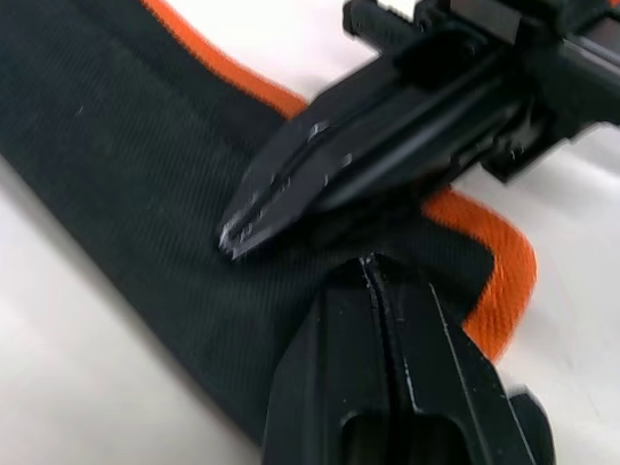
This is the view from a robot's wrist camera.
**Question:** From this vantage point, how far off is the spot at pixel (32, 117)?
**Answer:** 11.9 cm

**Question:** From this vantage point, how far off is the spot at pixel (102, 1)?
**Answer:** 15.4 cm

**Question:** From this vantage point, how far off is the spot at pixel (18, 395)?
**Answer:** 9.8 cm

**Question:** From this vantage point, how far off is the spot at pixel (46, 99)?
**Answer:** 12.2 cm

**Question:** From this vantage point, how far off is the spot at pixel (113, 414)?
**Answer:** 9.7 cm

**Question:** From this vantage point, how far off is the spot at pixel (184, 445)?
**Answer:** 9.3 cm

